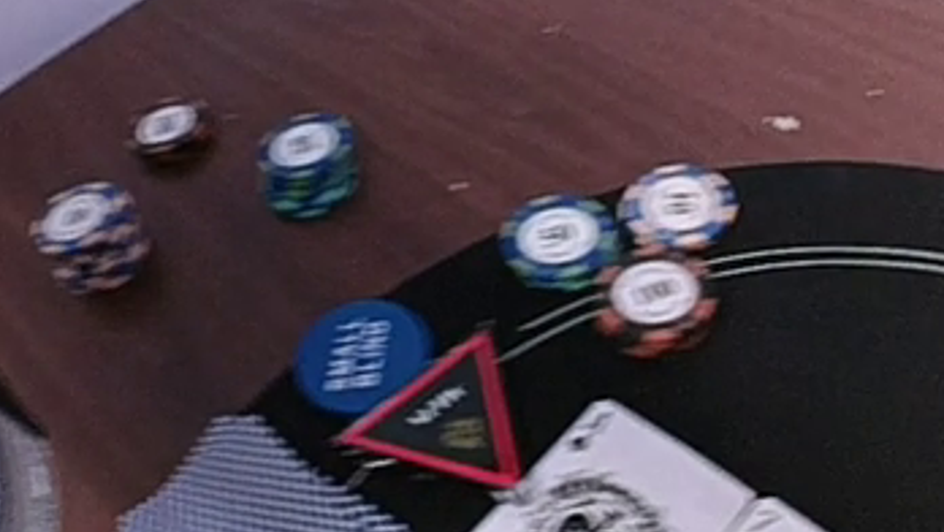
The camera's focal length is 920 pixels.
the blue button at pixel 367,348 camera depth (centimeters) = 33
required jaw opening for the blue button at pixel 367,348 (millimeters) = 49
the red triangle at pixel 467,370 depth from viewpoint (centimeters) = 31
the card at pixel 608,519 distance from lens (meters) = 0.27
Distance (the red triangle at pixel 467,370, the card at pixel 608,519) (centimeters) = 7
